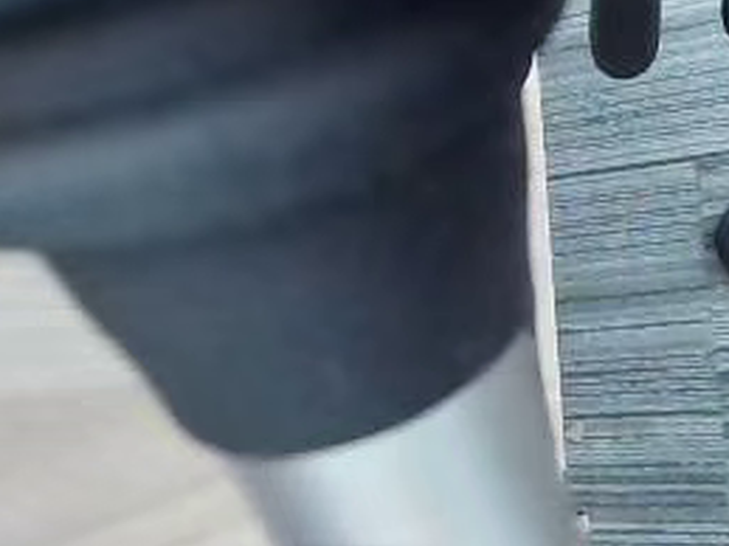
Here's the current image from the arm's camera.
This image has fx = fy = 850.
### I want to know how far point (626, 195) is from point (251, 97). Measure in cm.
In the real scene, point (626, 195) and point (251, 97) are separated by 57.6 cm, point to point.

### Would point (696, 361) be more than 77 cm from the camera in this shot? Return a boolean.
False

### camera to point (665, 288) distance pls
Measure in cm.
The depth of point (665, 288) is 56.8 cm.

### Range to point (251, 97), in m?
In camera coordinates, point (251, 97) has a depth of 0.043 m.

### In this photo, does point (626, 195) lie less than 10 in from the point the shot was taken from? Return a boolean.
False

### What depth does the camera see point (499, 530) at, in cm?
The distance between the lens and point (499, 530) is 6.0 cm.

